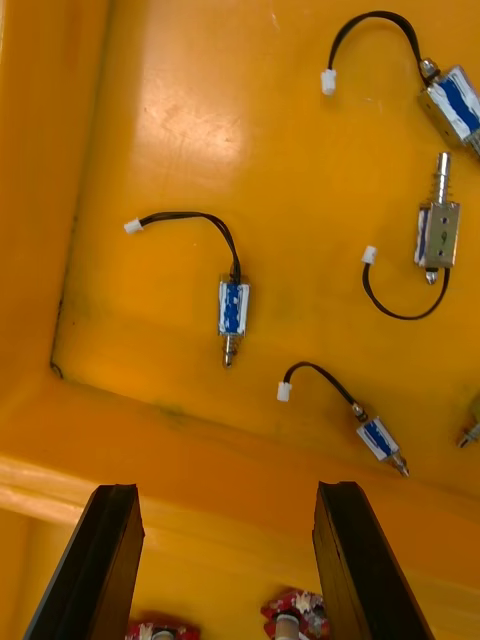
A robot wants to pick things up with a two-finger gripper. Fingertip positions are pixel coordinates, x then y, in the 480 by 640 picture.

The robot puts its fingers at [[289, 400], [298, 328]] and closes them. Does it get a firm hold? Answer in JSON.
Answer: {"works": true}

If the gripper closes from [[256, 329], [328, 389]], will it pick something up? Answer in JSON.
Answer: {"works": true}

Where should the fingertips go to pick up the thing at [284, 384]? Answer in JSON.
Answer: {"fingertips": [[288, 320], [288, 405]]}

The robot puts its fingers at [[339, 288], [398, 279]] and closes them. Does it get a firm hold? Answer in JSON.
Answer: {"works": true}

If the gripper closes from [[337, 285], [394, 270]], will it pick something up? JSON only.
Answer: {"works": true}

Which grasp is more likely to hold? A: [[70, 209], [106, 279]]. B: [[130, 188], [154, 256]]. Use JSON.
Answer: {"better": "B", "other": "misses"}

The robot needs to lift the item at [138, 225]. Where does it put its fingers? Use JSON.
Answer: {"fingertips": [[127, 189], [157, 255]]}

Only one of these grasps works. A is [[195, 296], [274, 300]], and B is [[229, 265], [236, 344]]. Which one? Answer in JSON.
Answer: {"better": "A", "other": "too_narrow"}

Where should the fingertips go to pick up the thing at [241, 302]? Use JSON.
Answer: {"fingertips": [[199, 306], [269, 309]]}

